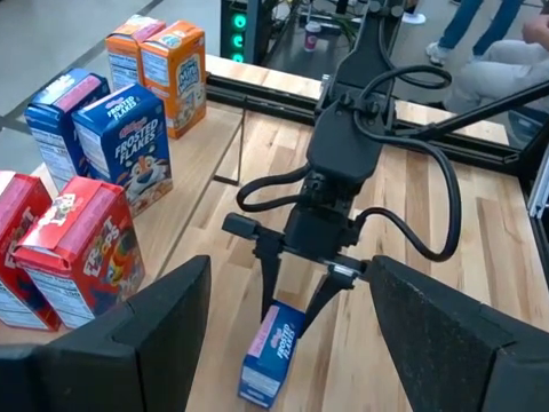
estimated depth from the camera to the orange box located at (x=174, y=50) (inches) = 16
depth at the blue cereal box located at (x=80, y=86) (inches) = 14
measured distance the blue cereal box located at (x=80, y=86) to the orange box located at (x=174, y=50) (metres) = 0.12
